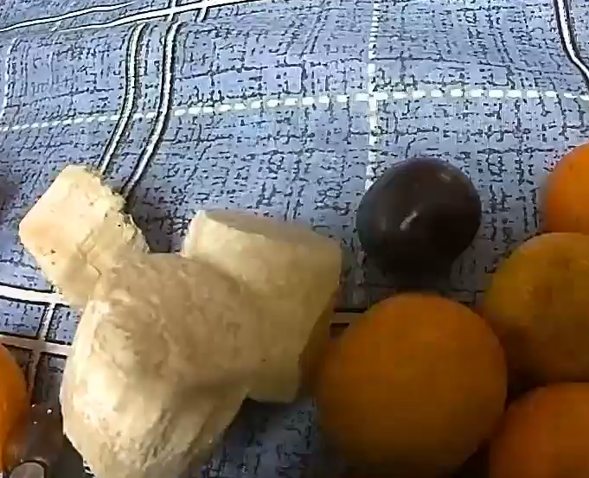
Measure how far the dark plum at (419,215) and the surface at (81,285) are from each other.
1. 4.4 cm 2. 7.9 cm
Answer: 2
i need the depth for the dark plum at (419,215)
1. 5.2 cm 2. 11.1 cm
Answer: 2
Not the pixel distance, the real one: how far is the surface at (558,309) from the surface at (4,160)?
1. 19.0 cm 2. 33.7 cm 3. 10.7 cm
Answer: 1
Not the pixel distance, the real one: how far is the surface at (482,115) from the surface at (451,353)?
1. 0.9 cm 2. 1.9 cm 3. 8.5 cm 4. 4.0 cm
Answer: 3
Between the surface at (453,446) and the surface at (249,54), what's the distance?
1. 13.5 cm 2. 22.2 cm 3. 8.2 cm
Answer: 1
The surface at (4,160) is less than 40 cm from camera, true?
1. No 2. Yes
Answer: 2
